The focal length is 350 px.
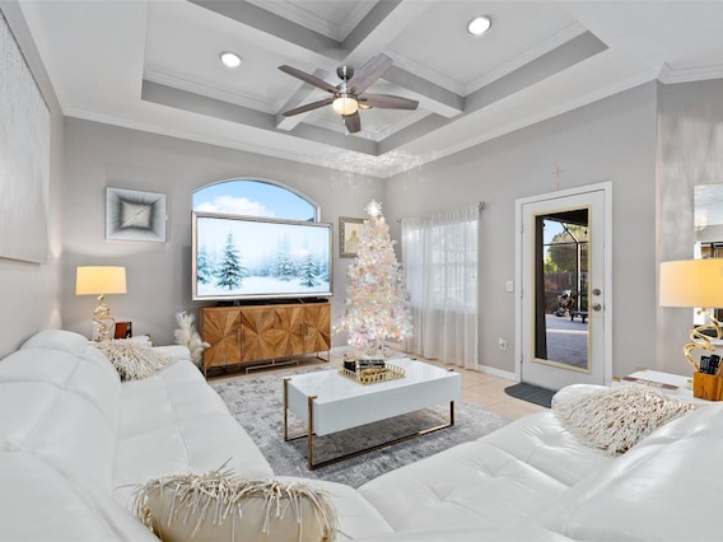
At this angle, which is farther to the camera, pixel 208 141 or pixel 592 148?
pixel 208 141

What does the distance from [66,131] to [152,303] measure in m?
1.92

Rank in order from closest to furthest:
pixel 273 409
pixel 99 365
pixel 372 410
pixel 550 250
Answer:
pixel 99 365
pixel 372 410
pixel 273 409
pixel 550 250

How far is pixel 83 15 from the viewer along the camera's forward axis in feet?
7.33

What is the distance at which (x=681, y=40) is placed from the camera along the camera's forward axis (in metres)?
2.55

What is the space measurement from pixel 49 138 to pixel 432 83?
3312 millimetres

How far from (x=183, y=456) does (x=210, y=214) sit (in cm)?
318

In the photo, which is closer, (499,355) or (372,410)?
(372,410)

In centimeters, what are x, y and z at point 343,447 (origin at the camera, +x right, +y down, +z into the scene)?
(-13, 119, 239)

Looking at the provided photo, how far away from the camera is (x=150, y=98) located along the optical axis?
343cm

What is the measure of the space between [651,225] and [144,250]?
4934mm

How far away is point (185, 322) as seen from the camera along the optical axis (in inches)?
154

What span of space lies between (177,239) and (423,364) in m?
3.14

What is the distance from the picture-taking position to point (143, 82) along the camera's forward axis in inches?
134

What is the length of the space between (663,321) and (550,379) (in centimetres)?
113

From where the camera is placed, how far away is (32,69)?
2.21 meters

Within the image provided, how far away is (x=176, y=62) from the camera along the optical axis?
3.26 m

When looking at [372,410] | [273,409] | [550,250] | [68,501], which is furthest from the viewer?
[550,250]

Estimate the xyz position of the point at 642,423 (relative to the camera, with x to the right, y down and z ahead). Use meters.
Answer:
(1.16, 0.63, 1.48)

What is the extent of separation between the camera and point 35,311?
2269mm

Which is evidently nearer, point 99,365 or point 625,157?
point 99,365

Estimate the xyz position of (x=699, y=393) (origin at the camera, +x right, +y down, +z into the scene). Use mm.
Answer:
(1733, 631, 1835)

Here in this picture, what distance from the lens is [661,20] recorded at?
2369 millimetres
